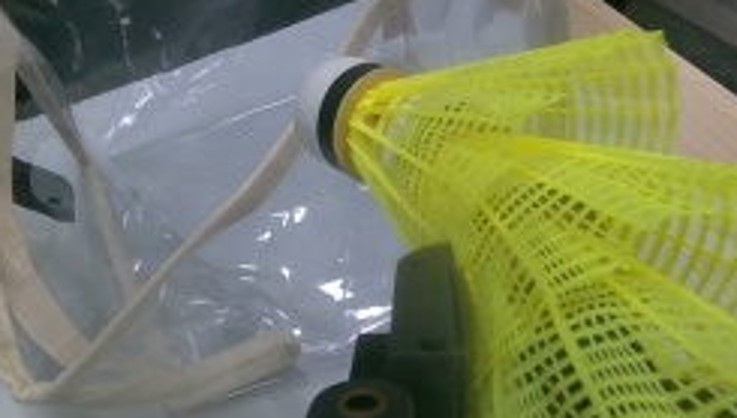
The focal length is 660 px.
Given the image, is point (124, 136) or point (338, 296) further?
point (124, 136)

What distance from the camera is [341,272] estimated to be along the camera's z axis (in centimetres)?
37.8

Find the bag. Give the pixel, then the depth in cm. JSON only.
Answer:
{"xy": [94, 196], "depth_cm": 42.6}

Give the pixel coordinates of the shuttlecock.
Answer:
[579,245]

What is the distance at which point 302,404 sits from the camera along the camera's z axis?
327mm

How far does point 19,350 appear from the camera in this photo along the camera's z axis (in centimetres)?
22.6

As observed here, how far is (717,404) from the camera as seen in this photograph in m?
0.06

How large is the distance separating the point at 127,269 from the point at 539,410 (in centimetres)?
34.6

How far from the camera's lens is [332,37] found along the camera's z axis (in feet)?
1.72

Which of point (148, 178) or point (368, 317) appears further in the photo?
point (148, 178)

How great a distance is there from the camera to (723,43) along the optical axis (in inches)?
62.85

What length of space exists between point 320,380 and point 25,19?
0.22 m

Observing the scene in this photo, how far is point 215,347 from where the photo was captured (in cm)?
35.2

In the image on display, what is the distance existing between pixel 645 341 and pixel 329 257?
1.051 feet

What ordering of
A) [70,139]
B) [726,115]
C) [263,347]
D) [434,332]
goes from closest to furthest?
1. [434,332]
2. [263,347]
3. [70,139]
4. [726,115]

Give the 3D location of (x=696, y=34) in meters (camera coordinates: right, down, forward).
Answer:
(0.841, -0.448, 1.631)

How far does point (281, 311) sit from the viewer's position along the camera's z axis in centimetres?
36.3

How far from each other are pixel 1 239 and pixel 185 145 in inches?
7.95

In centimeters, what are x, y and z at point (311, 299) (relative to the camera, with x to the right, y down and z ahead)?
(-3.1, 5.1, 36.7)
